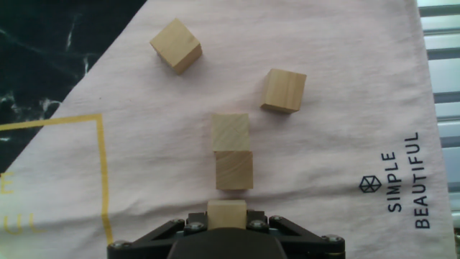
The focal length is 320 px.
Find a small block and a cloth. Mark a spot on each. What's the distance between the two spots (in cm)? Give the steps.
Small block: pixel (231, 124), depth: about 25.8 cm
Cloth: pixel (347, 42), depth: about 29.2 cm
Offset in the image plane: about 12.8 cm
Depth offset = 29.2 - 25.8 = 3.4 cm
Distance = sqrt(offset in the image plane^2 + depth offset^2) = sqrt(12.8^2 + 3.4^2) = 13.2 cm
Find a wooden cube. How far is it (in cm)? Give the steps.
Position in the image: (233, 161)
Edge pixels: (234, 151), (234, 189)
Apparent span = 189 - 151 = 38 px
True span: about 3.0 cm
Depth = focal length * true span / apparent span = 320 * 3.0 / 38 = 25.3 cm
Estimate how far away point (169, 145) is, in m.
0.285
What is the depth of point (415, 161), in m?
0.281
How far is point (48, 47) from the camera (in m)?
0.290
